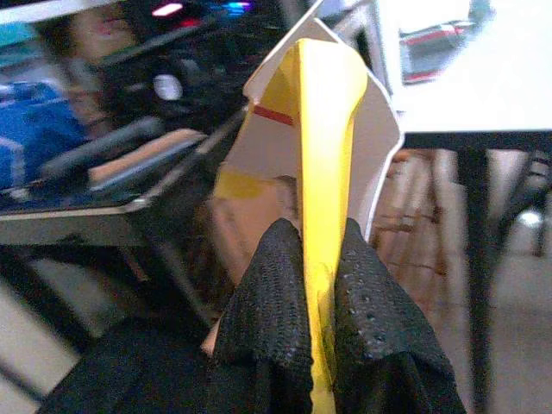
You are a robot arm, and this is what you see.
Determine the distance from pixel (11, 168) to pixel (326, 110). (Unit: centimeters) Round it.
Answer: 69 centimeters
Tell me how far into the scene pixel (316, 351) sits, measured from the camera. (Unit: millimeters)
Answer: 63 millimeters
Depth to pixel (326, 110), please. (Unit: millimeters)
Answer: 85 millimeters
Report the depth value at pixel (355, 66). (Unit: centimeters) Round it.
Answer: 9 centimeters
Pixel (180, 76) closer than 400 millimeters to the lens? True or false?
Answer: false
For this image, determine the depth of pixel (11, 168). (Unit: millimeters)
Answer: 589 millimeters
